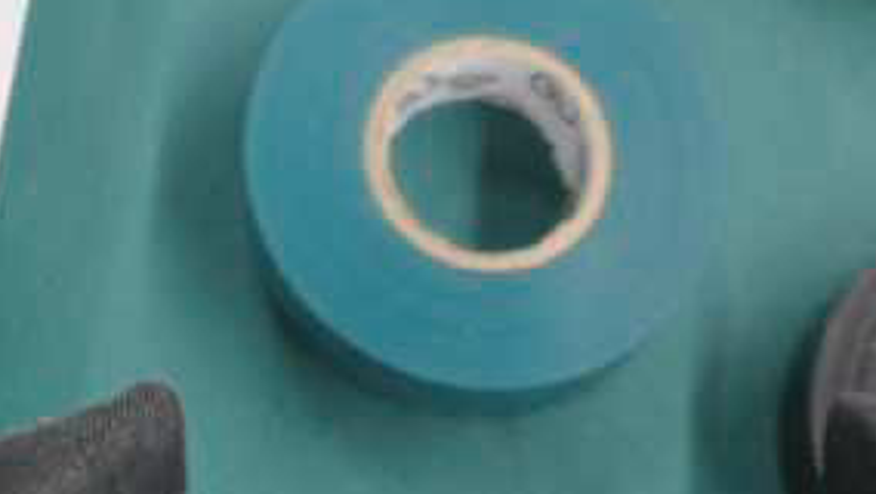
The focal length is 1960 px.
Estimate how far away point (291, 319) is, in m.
0.295
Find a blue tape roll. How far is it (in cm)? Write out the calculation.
Location: (436, 20)
Edge pixels: (248, 169), (707, 169)
Span in the image = 707 - 248 = 459 px
Real span ≈ 6.9 cm
Depth = focal length · real span / span in the image = 1960 · 6.9 / 459 = 29.5 cm
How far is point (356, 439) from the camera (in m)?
0.294
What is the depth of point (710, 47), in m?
0.318
